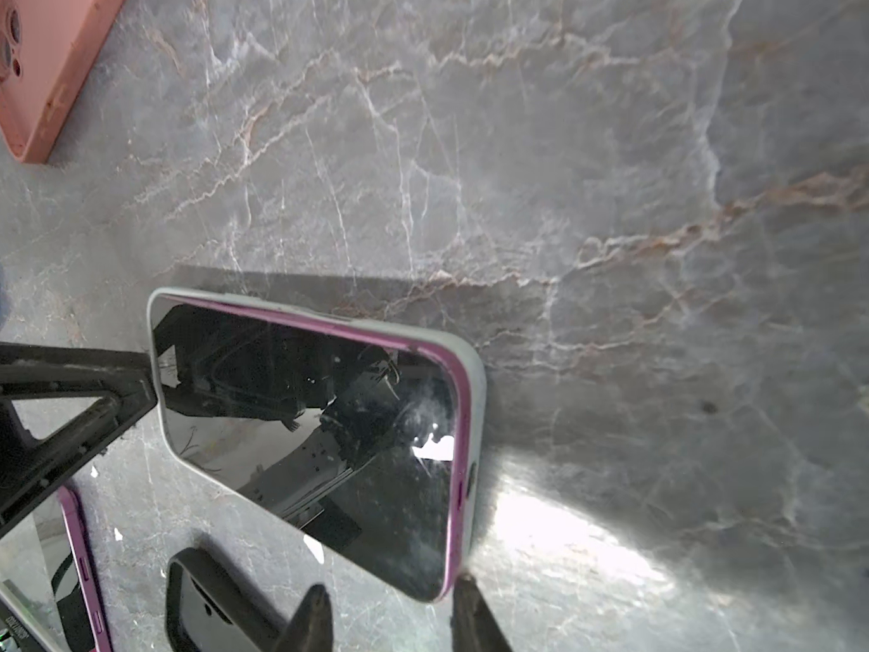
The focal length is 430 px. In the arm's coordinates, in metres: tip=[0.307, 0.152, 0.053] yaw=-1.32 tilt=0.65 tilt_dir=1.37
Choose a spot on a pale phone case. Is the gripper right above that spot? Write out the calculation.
Pale phone case: pixel (476, 368)
Spot straight below the gripper: (446, 540)
Error right in the picture ~ 0.004 m
Error up in the picture ~ 0.044 m
Picture right, in the arm's axes = (cos(yaw), sin(yaw)) = (cos(-1.32), sin(-1.32)) = (0.248, -0.969)
Picture up, in the arm's axes = (-sin(yaw), cos(yaw)) = (0.969, 0.248)
Move = error right * picture right + error up * picture up = 0.004 * (0.248, -0.969) + 0.044 * (0.969, 0.248) = (0.044, 0.007) m
Target = tip + move = (0.307, 0.152) + (0.044, 0.007) = (0.351, 0.159) m
Length of the move = sqrt(0.044**2 + 0.007**2) = 0.045 m
Lined up (within 0.02 m)? 0.045 >= 0.02, so no
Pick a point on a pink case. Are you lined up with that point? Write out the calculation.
Pink case: pixel (47, 71)
Spot straight below the gripper: (446, 540)
Error right in the picture ~ -0.222 m
Error up in the picture ~ 0.158 m
Picture right, in the arm's axes = (cos(yaw), sin(yaw)) = (cos(-1.32), sin(-1.32)) = (0.248, -0.969)
Picture up, in the arm's axes = (-sin(yaw), cos(yaw)) = (0.969, 0.248)
Move = error right * picture right + error up * picture up = -0.222 * (0.248, -0.969) + 0.158 * (0.969, 0.248) = (0.098, 0.254) m
Target = tip + move = (0.307, 0.152) + (0.098, 0.254) = (0.405, 0.406) m
Length of the move = sqrt(0.098**2 + 0.254**2) = 0.272 m
Lined up (within 0.02 m)? 0.272 >= 0.02, so no
